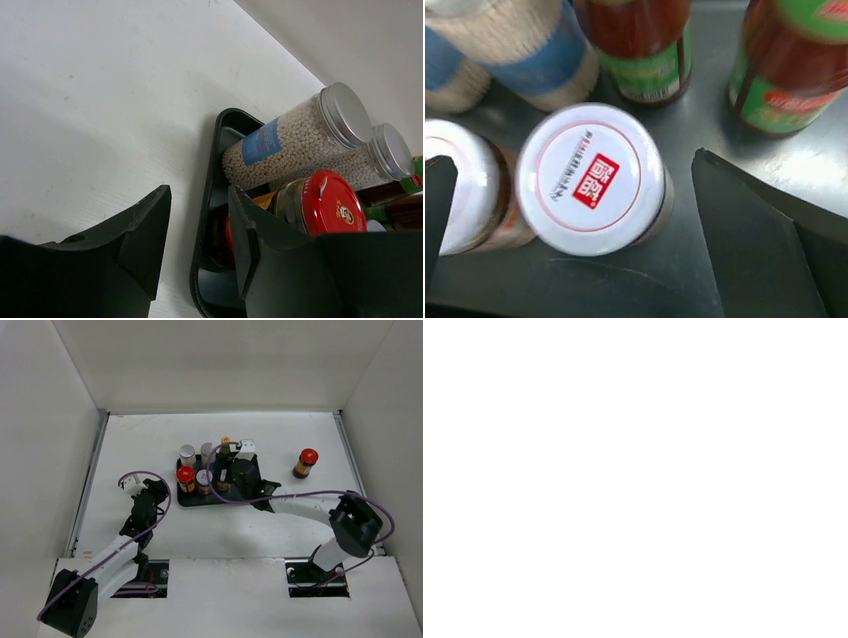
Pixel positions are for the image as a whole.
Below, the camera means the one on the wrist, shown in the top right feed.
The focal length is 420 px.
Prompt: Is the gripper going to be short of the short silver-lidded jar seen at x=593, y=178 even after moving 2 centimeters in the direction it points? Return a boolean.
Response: false

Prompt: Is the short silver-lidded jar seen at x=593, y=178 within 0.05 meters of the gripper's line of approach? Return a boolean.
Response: true

